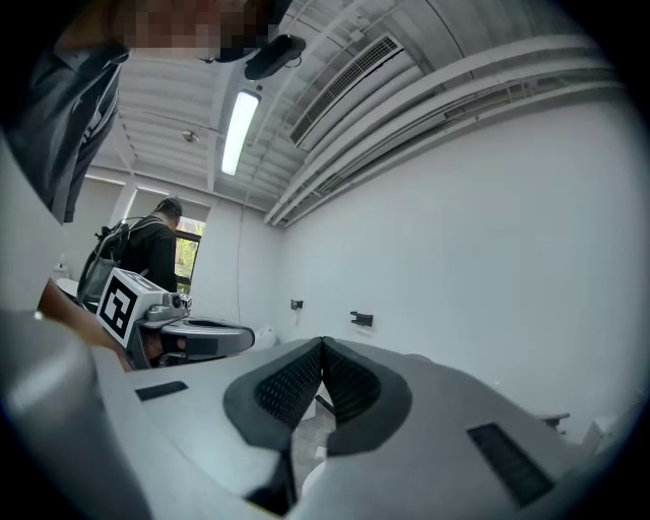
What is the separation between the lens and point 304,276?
2.110m

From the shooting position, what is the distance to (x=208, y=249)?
88.62 inches

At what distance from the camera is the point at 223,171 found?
1576 mm

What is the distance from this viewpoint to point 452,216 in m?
0.807

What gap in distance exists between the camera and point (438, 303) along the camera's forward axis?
794 millimetres

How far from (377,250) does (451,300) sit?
0.675 metres

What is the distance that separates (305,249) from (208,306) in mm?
1865

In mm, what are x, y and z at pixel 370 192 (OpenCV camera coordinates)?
(461, -713, 1440)

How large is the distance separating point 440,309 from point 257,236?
2.925 meters

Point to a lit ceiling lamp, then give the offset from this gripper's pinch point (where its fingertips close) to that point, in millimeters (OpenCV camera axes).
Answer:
(239, 133), offset (-804, -1283, 985)

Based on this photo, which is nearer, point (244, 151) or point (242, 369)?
point (242, 369)

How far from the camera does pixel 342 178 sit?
1687 mm

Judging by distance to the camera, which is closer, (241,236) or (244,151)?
(244,151)

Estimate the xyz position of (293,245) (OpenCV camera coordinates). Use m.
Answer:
(-0.554, -0.309, 2.650)

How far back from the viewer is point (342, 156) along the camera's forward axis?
130.5 centimetres

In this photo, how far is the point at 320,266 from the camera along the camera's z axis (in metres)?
1.855

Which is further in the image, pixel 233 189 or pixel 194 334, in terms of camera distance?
pixel 233 189

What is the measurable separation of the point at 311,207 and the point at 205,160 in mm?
1753

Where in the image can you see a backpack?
(100,266)
